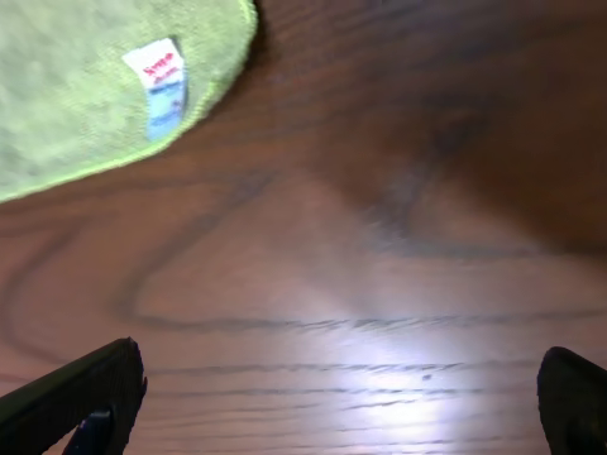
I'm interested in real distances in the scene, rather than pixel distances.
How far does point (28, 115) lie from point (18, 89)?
14 millimetres

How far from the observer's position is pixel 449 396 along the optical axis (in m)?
0.148

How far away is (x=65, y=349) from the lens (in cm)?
23.3

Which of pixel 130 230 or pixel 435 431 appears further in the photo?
pixel 130 230

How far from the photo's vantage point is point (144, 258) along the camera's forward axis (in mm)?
200

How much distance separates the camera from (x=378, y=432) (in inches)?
6.39

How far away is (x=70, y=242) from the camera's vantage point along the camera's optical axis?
21.9 centimetres

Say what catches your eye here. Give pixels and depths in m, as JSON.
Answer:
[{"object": "tag", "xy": [162, 81], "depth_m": 0.176}]

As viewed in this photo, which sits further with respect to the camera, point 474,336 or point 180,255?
point 180,255

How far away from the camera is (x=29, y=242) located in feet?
0.761

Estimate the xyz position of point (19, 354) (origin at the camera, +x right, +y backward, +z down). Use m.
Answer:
(-0.163, -0.249, 0.073)

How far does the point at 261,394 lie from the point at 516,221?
0.422 feet

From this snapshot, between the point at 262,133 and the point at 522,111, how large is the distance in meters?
0.095

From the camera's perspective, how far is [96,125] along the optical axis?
0.194 metres

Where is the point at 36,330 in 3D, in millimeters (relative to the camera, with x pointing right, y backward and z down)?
(-148, -240, 57)

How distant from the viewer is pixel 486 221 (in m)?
0.135

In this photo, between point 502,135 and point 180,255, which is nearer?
point 502,135

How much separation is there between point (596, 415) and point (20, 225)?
264 millimetres
